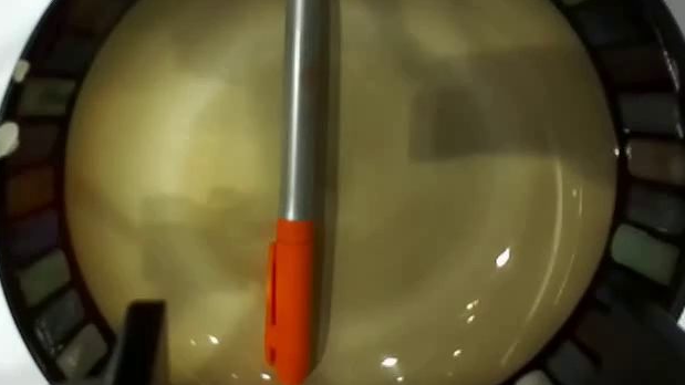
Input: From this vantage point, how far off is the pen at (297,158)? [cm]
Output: 26.8
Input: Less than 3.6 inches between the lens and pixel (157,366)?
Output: no
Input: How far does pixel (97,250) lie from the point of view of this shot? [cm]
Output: 25.7
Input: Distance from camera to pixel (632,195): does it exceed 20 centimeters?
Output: yes
